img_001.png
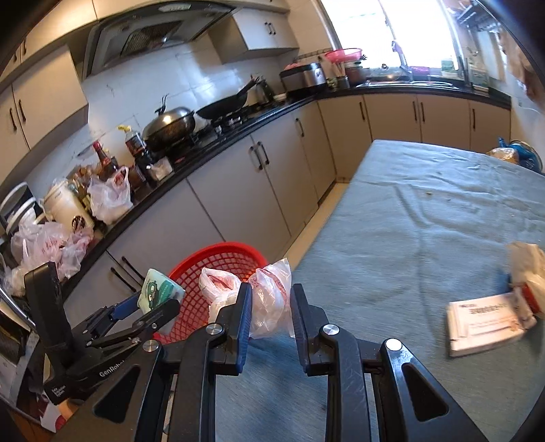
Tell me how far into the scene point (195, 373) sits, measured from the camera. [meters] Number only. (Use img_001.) 0.051
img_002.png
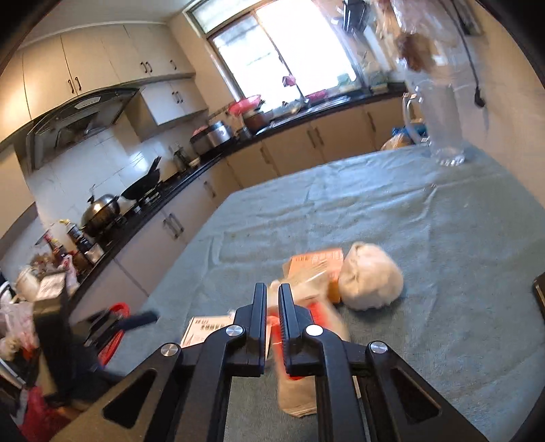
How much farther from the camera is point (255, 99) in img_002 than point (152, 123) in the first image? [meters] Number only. 0.756
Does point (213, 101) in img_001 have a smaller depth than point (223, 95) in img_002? Yep
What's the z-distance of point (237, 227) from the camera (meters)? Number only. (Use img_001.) 0.951
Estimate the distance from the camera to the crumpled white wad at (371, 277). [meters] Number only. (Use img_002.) 0.143
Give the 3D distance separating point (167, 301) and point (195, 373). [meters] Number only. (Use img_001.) 0.146
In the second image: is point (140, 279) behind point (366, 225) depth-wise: Yep
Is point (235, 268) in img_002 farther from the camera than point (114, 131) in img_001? Nope
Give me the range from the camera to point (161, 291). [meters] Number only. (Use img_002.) 0.352
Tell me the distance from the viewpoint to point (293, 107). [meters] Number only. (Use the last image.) 1.623
